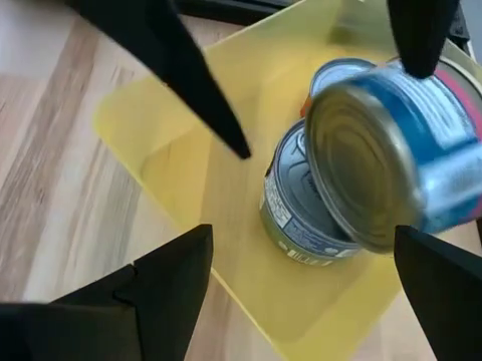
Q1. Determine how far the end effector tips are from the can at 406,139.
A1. ~4.9 centimeters

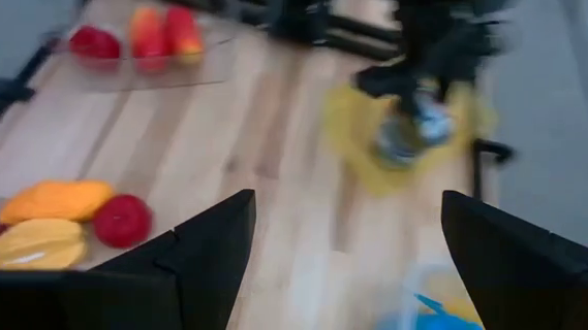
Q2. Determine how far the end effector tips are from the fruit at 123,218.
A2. ~38.7 centimeters

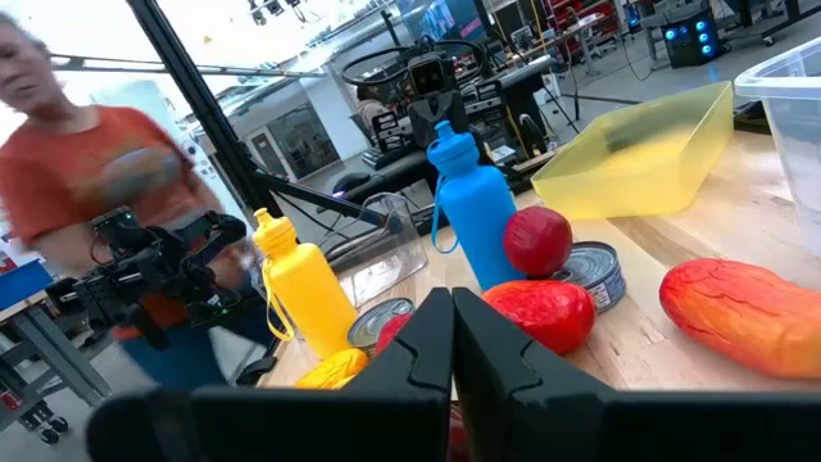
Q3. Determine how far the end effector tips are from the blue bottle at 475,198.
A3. ~32.6 centimeters

